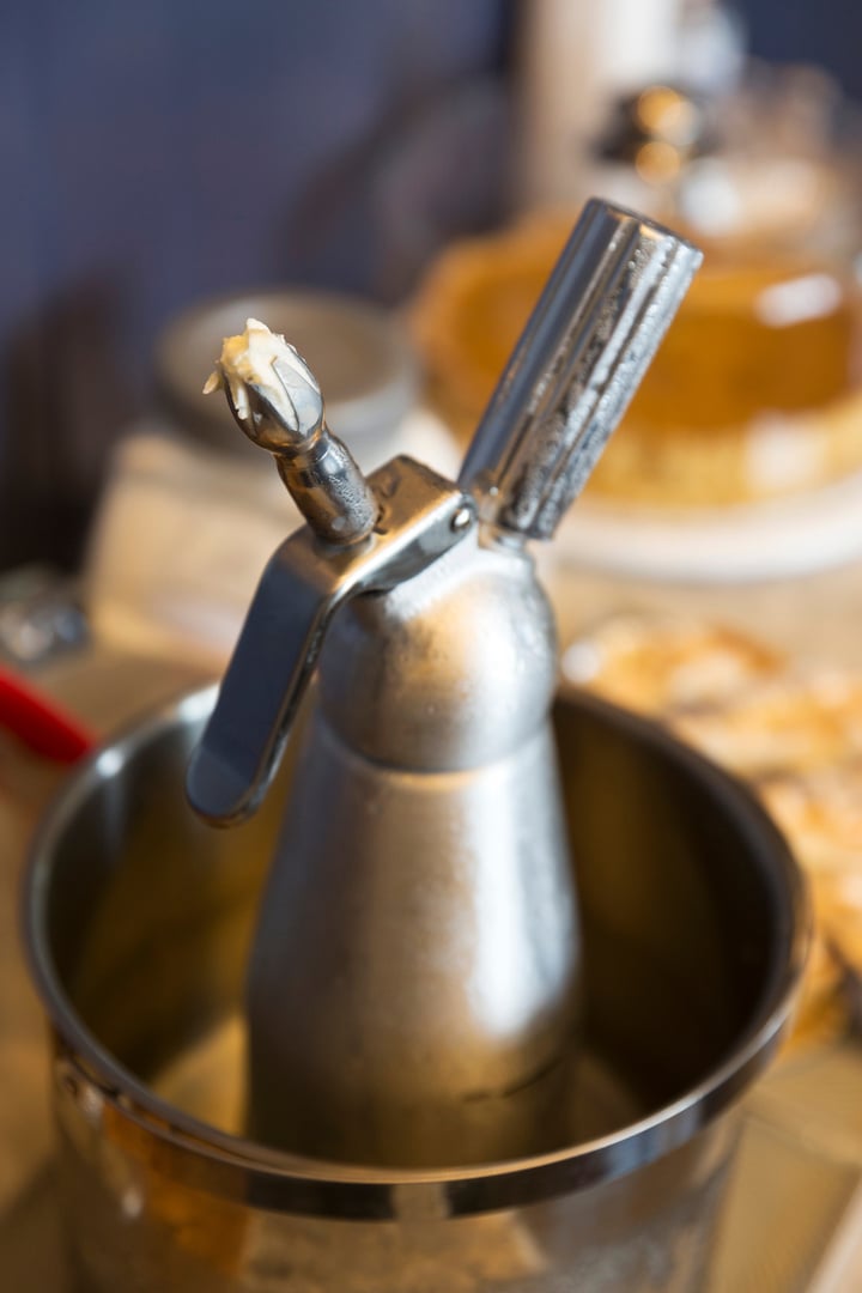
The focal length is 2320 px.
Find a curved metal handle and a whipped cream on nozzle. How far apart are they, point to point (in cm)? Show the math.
Curved metal handle: pixel (303, 631), depth ≈ 53.3 cm
Whipped cream on nozzle: pixel (267, 387), depth ≈ 49.1 cm
Difference across the image ≈ 5.2 cm
Depth difference = 53.3 - 49.1 = 4.2 cm
Total distance = √(difference across the image² + depth difference²) = √(5.2² + 4.2²) = 6.7 cm
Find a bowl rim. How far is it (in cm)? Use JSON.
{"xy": [399, 1183], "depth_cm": 54.0}
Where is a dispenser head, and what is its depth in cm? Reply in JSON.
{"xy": [410, 496], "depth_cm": 54.5}
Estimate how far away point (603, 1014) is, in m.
0.739
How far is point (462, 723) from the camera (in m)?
0.576
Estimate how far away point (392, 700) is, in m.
0.572
